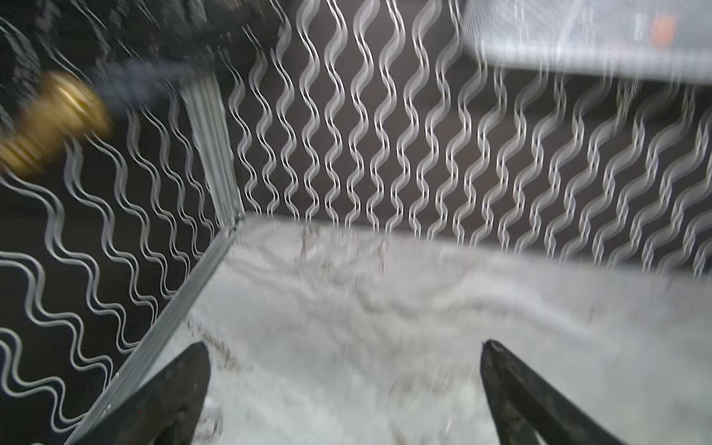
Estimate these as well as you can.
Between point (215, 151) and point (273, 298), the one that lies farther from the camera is point (215, 151).
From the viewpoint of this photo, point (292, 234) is 0.515 metres away.
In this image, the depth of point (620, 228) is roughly 0.498 metres.
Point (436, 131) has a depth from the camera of 0.448 metres.
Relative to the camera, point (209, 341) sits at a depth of 0.361 metres.
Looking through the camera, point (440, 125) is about 0.442 metres away.
